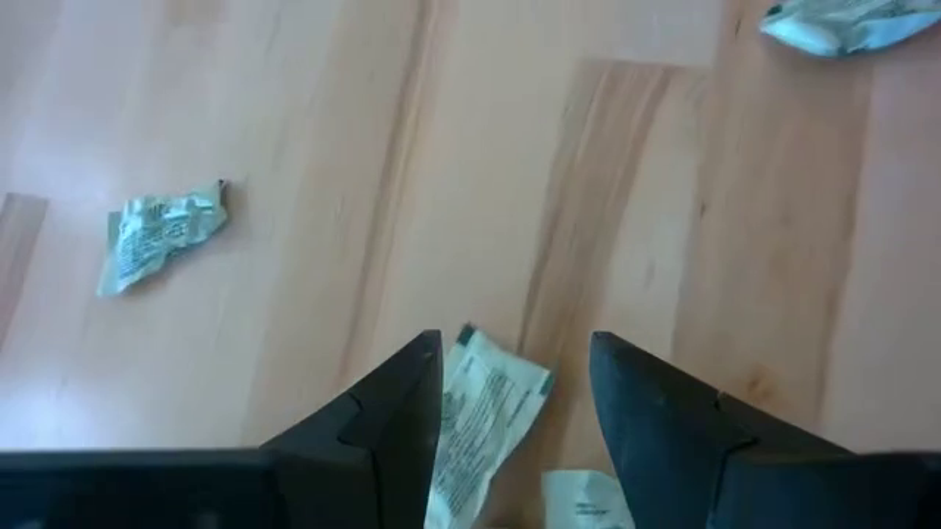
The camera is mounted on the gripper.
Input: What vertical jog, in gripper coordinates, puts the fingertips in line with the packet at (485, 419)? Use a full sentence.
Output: The gripper's vertical error to the packet at (485, 419), expressed in its own frame, is 3.5 cm down.
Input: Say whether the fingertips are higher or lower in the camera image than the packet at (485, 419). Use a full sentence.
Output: In the camera image, the fingertips appear higher than the packet at (485, 419).
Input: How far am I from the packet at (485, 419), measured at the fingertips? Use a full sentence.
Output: Right now, the packet at (485, 419) is 4.1 cm from the gripper tips.
